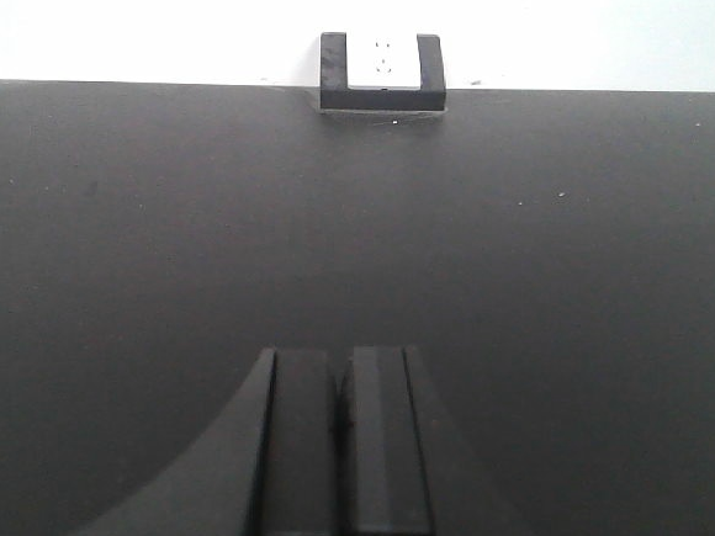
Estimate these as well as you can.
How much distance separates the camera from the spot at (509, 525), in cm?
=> Looks like 7.4 cm.
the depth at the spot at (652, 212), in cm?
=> The camera is 51.6 cm from the spot at (652, 212).
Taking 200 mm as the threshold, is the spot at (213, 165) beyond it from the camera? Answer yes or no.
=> yes
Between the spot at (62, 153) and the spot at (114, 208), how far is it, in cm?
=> Roughly 13.3 cm.
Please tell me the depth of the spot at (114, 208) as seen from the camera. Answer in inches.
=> It's 19.0 in away.
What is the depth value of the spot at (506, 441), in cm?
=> Around 30.3 cm.
